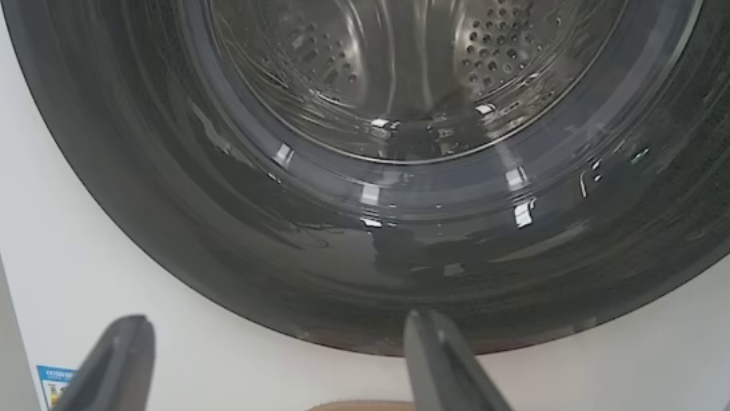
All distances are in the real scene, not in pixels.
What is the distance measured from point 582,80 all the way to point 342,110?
0.497 feet

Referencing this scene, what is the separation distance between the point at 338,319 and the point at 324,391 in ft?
0.361

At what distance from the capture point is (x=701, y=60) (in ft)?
1.229

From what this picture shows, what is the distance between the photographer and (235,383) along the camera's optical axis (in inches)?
21.09

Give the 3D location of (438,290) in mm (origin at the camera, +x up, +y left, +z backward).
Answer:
(-58, -48, -446)

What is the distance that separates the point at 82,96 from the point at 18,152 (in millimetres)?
95

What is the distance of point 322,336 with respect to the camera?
466 mm

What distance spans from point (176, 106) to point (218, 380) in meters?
0.251

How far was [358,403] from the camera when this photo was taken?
530 millimetres

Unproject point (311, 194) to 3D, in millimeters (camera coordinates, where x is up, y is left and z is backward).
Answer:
(7, 38, -453)

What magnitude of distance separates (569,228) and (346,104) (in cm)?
16.5

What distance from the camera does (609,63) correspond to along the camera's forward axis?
41.1 centimetres

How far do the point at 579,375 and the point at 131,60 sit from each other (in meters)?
0.401

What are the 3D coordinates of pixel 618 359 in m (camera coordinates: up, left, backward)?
(-0.117, -0.190, -0.514)

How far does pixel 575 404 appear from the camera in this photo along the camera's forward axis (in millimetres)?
537

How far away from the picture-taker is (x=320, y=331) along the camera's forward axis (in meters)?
0.462

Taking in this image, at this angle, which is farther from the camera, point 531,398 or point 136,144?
point 531,398

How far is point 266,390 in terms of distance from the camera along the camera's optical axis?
21.17 inches

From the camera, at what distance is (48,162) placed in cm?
42.9
